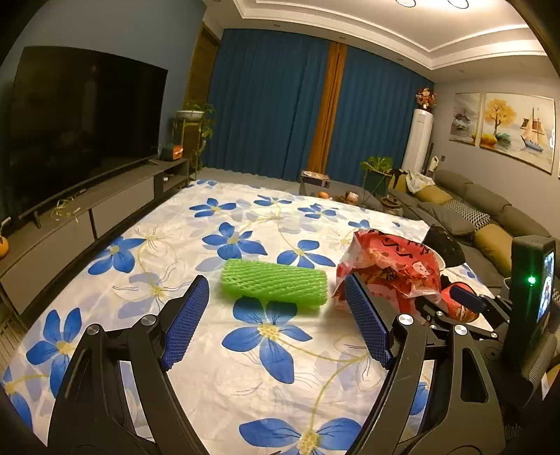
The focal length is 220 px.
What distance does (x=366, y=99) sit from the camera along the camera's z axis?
271.9 centimetres

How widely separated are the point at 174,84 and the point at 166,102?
25.4 centimetres

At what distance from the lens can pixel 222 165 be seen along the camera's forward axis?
326.3 cm

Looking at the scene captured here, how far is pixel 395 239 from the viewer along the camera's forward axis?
22.3 centimetres

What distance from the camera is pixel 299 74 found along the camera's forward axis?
263.7 centimetres

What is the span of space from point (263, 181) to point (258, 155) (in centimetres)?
46.9

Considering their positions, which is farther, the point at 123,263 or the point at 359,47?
the point at 359,47

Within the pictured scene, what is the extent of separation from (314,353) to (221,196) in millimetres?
417

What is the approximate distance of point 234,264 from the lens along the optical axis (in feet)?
0.821

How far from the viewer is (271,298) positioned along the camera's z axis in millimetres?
228

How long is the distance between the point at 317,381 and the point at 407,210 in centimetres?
220.0

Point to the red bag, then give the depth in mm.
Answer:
(388, 269), 189 mm

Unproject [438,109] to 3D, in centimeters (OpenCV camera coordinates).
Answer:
(266.0, -187.3, 239.6)

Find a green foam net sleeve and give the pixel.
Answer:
[275, 282]

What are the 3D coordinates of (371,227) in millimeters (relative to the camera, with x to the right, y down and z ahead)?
(236, 11, 501)

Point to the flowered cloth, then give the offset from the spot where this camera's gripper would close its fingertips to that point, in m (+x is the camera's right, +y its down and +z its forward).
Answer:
(209,367), offset (-0.059, 0.092, 0.018)

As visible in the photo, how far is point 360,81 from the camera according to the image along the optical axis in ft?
8.547

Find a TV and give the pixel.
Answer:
[81, 122]

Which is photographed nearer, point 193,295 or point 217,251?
point 193,295

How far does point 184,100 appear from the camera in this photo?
6.885 feet

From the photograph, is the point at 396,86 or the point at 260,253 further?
the point at 396,86
